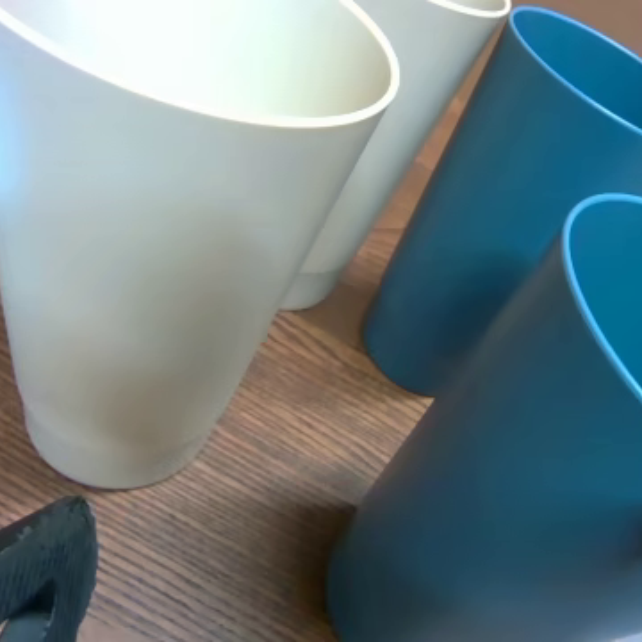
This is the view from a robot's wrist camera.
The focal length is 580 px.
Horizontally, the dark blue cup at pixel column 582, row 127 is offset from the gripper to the right.
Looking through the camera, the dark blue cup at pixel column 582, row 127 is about 19 centimeters away.
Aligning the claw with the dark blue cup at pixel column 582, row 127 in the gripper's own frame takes 7 centimeters right and 5 centimeters up.
